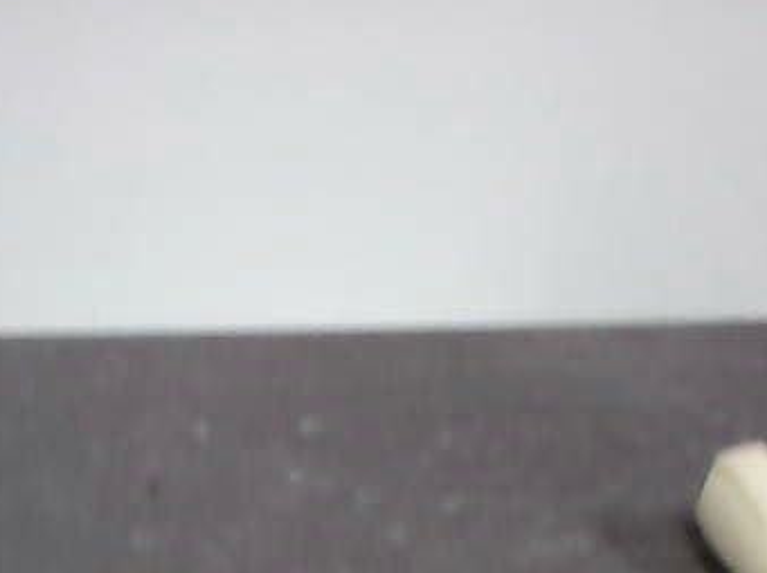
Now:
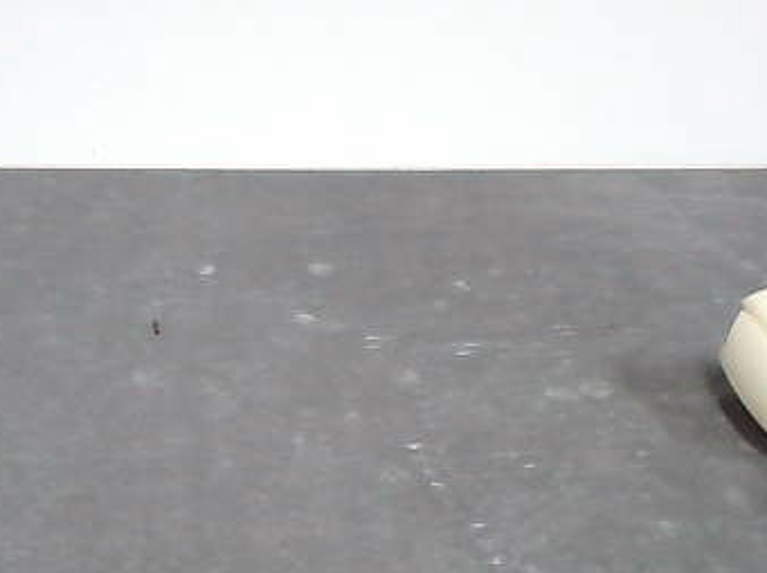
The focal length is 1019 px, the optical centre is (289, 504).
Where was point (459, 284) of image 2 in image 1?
[444, 441]
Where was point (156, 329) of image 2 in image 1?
[153, 491]
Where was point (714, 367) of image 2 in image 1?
[690, 522]
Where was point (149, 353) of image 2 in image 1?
[146, 515]
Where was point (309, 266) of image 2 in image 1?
[300, 425]
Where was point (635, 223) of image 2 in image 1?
[609, 378]
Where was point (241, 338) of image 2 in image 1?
[235, 498]
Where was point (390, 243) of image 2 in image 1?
[376, 402]
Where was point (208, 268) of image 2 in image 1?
[202, 430]
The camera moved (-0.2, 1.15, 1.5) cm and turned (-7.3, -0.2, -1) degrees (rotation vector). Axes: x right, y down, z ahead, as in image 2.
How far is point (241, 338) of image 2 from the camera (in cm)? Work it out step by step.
Same point in image 1: (235, 498)
Lens distortion: small
Without the rotation = (235, 498) rotated by (7.3, 0.2, 1) degrees = (239, 366)
Parallax in y = 366 - 338 = 28 px
Pixels from centre = 366 - 504 = -138 px
Depth = (focal length * move down - pixels from centre * move ahead) / parallax = (1019 * 1.15 - (-138) * 1.5) / 28 = (1171.85 - (-207)) / 28 = 1378.85 / 28 = 49.2 cm
